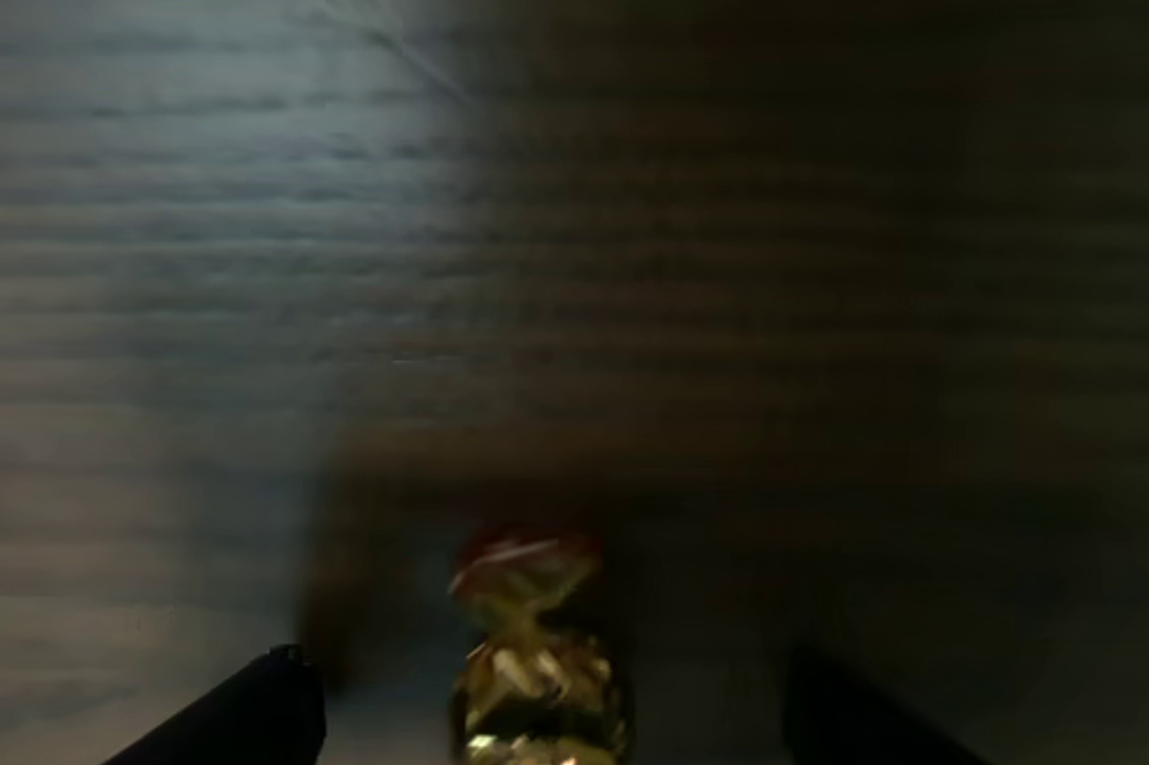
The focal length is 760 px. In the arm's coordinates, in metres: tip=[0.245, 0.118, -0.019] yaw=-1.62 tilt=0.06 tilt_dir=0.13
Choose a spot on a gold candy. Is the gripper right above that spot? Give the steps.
Gold candy: at (536, 703)
Where the gripper would land: (565, 652)
Offset right in the picture ≈ -0.003 m
Offset up in the picture ≈ 0.004 m
Picture right, in the arm's axes = (cos(yaw), sin(yaw)) = (cos(-1.62), sin(-1.62)) = (-0.049, -0.999)
Picture up, in the arm's axes = (-sin(yaw), cos(yaw)) = (0.999, -0.049)
Move = offset right × picture right + offset up × picture up = -0.003 × (-0.049, -0.999) + 0.004 × (0.999, -0.049) = (0.004, 0.003) m
Target = tip + move = (0.245, 0.118) + (0.004, 0.003) = (0.249, 0.121) m
Length of the move = √(0.004² + 0.003²) = 0.005 m
Lined up (within 0.02 m)? 0.005 < 0.02, so yes
